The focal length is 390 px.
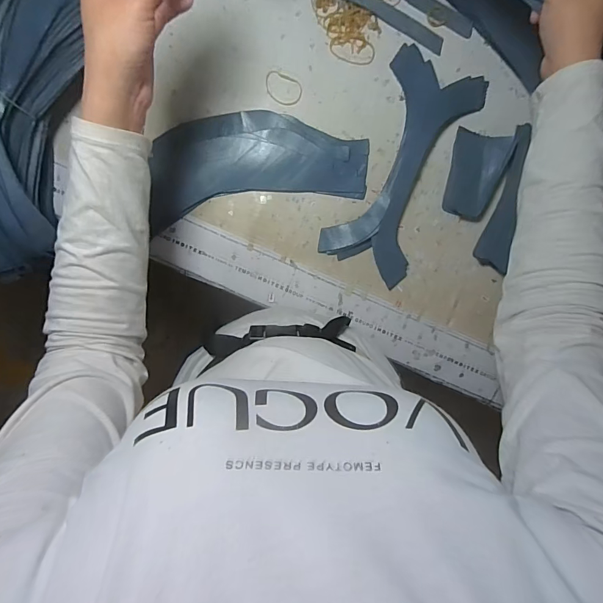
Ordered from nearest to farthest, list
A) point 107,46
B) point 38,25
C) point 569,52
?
1. point 107,46
2. point 569,52
3. point 38,25

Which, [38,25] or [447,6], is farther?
[447,6]

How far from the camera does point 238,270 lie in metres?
0.499

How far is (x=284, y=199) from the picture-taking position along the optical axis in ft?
1.598

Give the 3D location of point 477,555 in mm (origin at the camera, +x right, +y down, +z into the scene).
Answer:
(79, 114, 176)

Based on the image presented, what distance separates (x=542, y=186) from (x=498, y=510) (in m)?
0.277

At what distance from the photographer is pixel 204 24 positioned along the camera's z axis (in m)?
0.456

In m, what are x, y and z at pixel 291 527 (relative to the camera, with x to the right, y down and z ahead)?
(-0.005, 0.102, 0.177)

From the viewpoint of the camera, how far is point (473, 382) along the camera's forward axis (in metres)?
0.521

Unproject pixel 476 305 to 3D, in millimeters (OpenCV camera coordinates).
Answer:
(226, 5, 507)

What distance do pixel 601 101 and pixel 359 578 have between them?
37.9 cm

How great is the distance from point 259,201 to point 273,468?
0.353 m

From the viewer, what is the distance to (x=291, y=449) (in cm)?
21.6

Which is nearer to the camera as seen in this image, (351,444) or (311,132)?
(351,444)

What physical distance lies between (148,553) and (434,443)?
0.509 feet

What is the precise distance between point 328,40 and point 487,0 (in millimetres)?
189

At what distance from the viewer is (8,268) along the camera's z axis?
0.388 meters

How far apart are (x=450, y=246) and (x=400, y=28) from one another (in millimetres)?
262

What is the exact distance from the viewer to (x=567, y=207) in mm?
328

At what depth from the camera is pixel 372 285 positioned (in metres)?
0.502

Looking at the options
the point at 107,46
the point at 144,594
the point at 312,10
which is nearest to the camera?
the point at 144,594

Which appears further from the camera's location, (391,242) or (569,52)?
(391,242)

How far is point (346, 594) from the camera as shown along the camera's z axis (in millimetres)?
156
